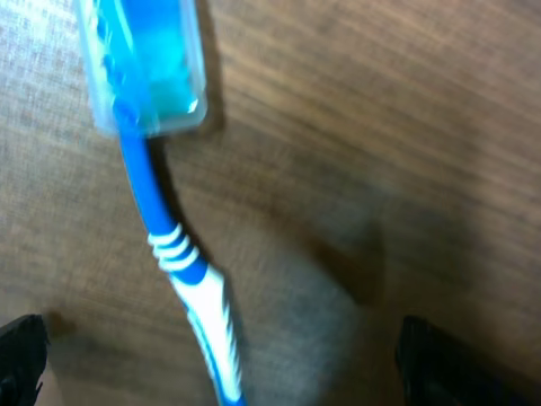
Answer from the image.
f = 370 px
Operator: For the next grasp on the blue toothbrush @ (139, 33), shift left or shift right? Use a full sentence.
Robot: Relative to my fingers, the blue toothbrush @ (139, 33) is on my left.
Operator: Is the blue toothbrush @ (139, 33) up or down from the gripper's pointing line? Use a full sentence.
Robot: In the gripper frame, pointing straight at the blue toothbrush @ (139, 33) requires the gripper to move up.
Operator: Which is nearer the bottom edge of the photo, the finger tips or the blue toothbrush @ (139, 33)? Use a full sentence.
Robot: The finger tips are nearer the bottom of the photo than the blue toothbrush @ (139, 33).
